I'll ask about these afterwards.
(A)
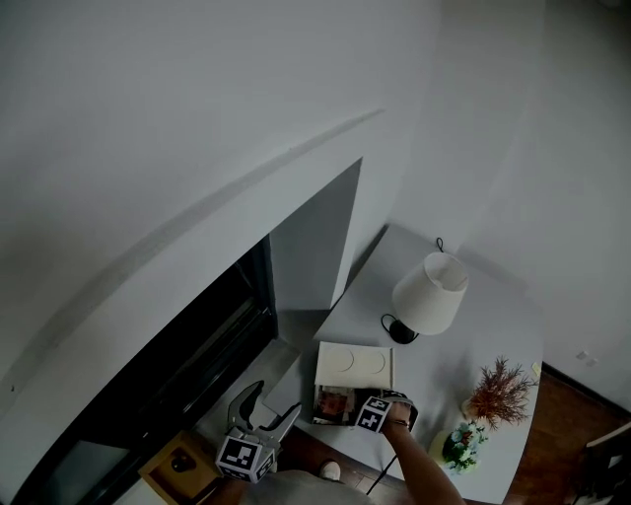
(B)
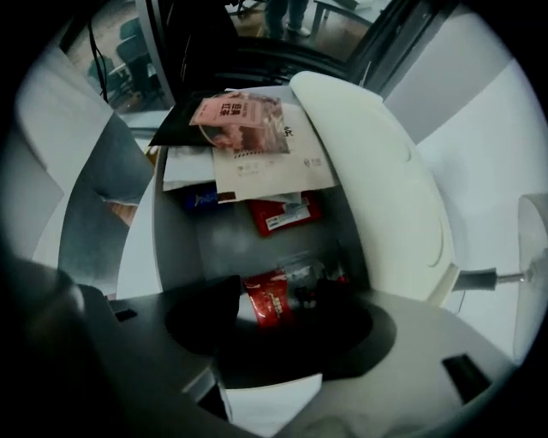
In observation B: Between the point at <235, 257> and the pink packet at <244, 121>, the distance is 11 centimetres.
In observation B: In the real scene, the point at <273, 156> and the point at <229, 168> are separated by 3 centimetres, point to point.
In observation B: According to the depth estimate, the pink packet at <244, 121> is 8 centimetres from the camera.
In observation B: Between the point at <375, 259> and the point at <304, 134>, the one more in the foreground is the point at <375, 259>.
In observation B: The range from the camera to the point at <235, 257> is 11 centimetres.
